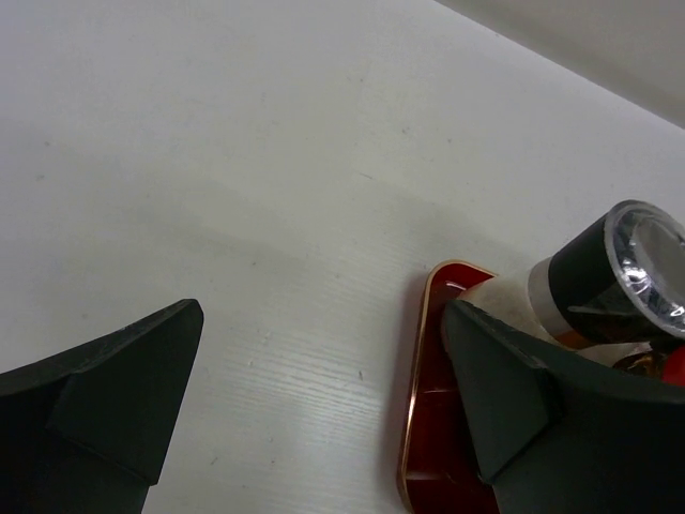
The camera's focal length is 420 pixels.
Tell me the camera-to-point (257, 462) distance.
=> Roughly 21.3 cm
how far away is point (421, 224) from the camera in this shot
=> Roughly 31.6 cm
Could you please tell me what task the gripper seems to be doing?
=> Picking or placing items at a container
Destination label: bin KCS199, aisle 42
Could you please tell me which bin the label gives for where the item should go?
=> Bin KCS199
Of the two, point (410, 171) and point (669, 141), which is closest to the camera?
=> Point (410, 171)
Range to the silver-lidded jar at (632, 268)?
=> Roughly 16.3 cm
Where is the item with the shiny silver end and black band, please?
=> In or over the red tray
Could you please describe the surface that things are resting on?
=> Things are resting on a plain, pale surface with a few small marks and specks.
